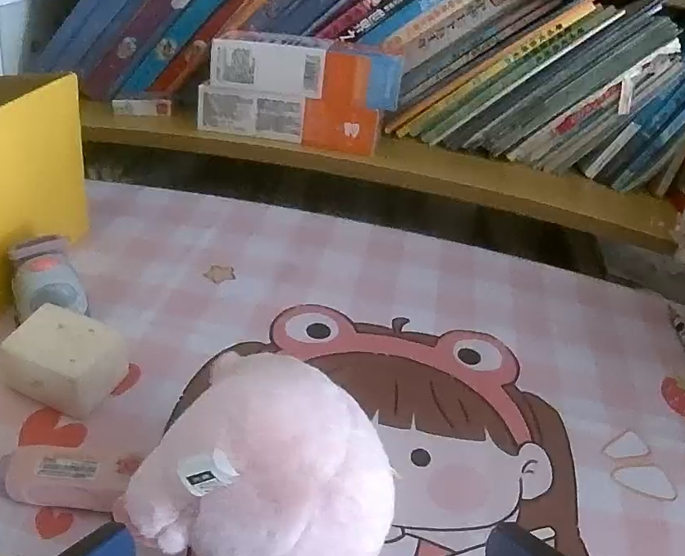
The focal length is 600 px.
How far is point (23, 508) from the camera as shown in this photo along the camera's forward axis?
0.219m

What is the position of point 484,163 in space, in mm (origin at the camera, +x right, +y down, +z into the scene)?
(118, -98, 501)

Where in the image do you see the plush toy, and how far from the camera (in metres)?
(278, 479), 0.157 metres

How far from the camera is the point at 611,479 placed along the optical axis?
27.4 centimetres

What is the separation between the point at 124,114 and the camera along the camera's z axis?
20.16 inches

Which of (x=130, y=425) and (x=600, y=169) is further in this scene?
(x=600, y=169)

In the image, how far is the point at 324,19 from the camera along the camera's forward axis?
478mm

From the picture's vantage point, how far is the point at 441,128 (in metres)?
0.508

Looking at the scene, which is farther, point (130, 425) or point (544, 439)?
point (544, 439)

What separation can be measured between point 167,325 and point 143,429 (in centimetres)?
8.1

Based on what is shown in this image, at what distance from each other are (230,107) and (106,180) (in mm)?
141

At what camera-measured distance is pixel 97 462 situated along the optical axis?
223mm

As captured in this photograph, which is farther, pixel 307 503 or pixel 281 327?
pixel 281 327

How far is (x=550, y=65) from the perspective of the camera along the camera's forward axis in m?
0.463

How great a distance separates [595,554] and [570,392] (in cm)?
11.0

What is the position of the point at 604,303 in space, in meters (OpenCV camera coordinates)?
(0.190, 0.013, 0.418)

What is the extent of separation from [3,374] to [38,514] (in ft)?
0.285

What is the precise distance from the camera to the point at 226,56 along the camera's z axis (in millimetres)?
450

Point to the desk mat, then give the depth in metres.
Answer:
(614, 364), 0.357 metres
